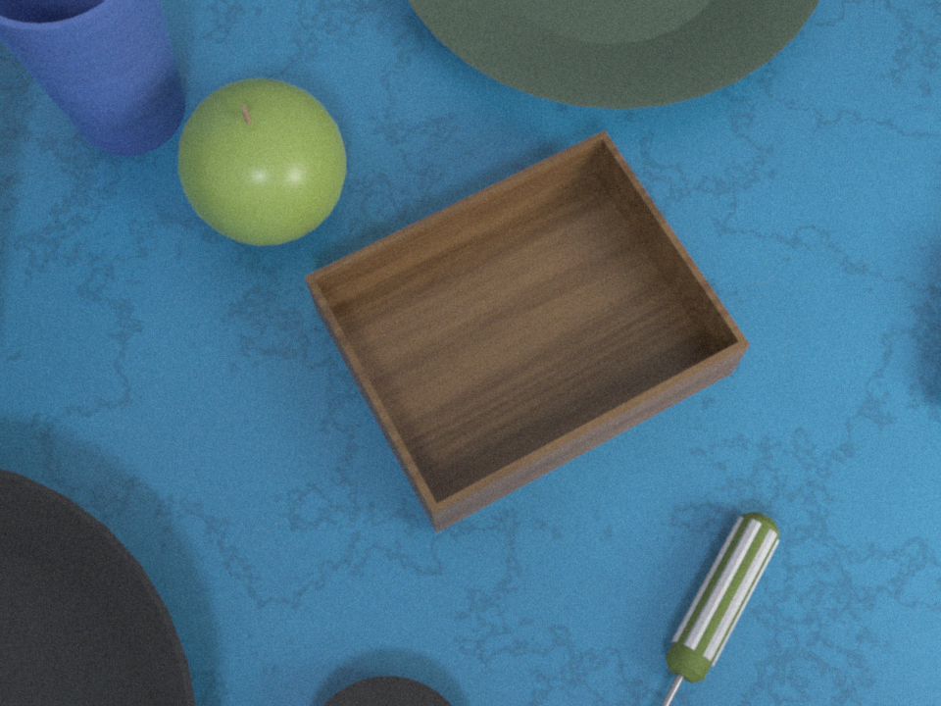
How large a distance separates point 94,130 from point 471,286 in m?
0.19

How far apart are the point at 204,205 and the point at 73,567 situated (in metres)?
0.16

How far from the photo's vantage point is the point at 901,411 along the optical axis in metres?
0.50

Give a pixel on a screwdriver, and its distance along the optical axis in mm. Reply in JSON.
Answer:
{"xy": [720, 599], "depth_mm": 453}

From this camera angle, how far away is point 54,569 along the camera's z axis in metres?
0.47

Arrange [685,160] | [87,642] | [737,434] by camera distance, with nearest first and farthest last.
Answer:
[87,642] → [737,434] → [685,160]

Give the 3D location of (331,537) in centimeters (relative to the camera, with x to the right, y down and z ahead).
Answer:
(-5.9, 7.8, 48.0)

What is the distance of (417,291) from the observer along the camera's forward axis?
51.6cm

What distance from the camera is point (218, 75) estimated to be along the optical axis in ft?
1.84

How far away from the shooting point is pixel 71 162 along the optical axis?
54.4cm

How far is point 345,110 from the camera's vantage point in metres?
0.55

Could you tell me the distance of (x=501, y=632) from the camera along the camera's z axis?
0.47 meters

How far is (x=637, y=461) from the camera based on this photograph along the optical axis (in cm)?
49.1

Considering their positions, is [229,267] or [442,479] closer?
[442,479]

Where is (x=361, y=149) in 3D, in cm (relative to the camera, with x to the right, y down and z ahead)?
(-5.2, -9.8, 54.6)

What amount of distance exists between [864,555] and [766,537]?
0.05 m

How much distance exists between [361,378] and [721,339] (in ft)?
0.51

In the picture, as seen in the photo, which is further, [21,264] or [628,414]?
[21,264]
